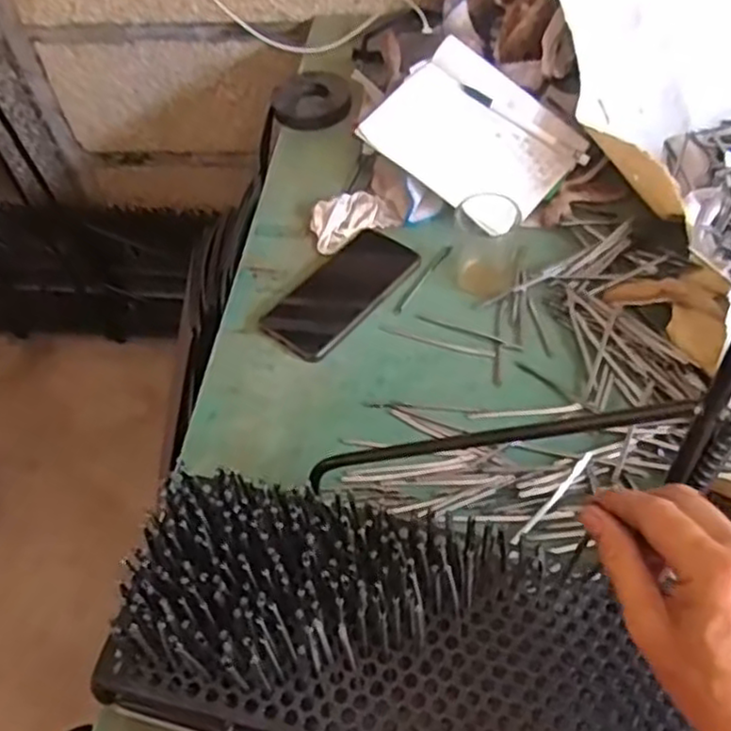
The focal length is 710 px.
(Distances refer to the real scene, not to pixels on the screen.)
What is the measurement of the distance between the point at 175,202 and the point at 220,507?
1079mm

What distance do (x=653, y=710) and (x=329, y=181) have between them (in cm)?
61.2

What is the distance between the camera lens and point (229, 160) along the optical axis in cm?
128.8

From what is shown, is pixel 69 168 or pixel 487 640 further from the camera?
pixel 69 168

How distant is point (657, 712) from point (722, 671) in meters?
0.112

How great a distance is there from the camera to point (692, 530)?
0.310 m

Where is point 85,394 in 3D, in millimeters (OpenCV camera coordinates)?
(-544, 56, 1384)

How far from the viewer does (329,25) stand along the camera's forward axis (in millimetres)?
1022

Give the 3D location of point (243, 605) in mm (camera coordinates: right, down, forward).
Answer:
(-67, 132, 392)

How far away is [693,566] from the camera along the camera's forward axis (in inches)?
11.76

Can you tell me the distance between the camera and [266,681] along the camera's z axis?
0.400m

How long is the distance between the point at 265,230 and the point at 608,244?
35.3 centimetres

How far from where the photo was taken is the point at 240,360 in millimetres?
653

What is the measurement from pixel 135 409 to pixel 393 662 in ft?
3.590

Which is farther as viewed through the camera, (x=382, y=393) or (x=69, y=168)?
(x=69, y=168)

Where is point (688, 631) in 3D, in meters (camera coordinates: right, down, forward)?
(0.134, 0.111, 0.296)

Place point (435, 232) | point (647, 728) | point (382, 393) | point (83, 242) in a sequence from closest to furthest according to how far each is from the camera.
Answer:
point (647, 728) → point (382, 393) → point (435, 232) → point (83, 242)

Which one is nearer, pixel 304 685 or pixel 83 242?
pixel 304 685

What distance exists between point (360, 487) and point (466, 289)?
0.772 feet

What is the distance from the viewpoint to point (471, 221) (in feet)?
2.127

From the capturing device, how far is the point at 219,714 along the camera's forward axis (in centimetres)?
39.3

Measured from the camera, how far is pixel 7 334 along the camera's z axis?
1478 mm

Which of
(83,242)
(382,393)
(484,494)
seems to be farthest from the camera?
(83,242)
